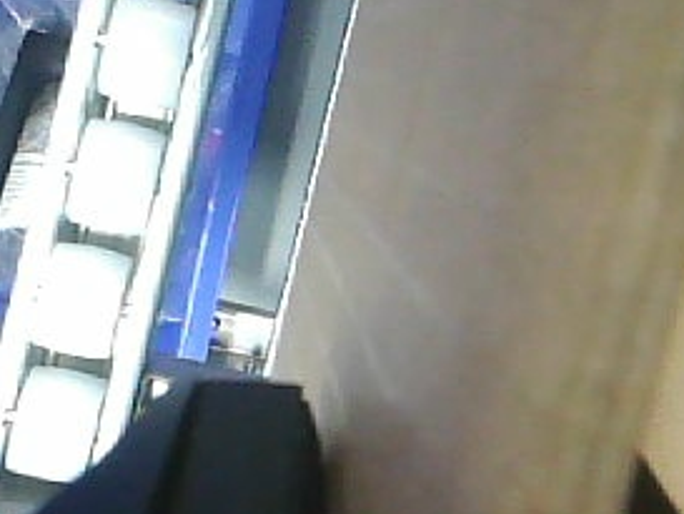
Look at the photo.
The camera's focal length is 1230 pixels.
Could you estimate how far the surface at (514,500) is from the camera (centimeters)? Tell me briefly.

Somewhere near 7.2 cm.

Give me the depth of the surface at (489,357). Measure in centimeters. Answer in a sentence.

The depth is 7.6 cm.

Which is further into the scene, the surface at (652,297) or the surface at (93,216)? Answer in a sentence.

The surface at (93,216) is deeper.

